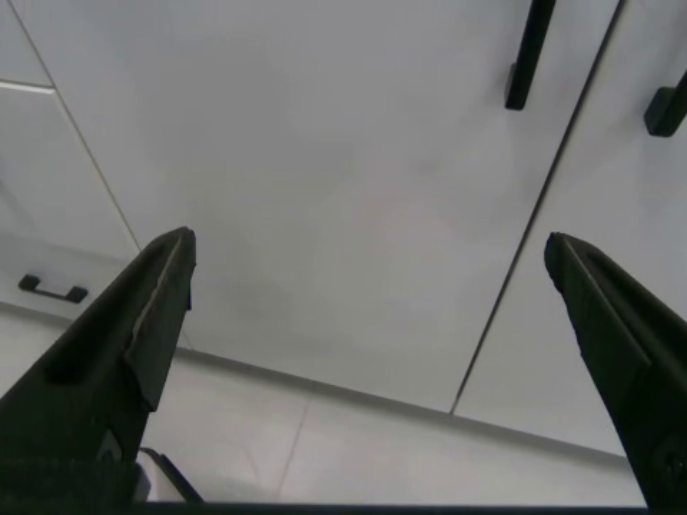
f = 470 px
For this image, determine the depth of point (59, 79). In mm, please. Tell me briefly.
The camera sees point (59, 79) at a depth of 352mm.
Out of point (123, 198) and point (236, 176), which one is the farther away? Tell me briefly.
Of point (123, 198) and point (236, 176), the one farther from the camera is point (123, 198).
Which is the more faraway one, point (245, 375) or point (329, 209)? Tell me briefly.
Given point (245, 375) and point (329, 209), the farther one from the lens is point (245, 375).
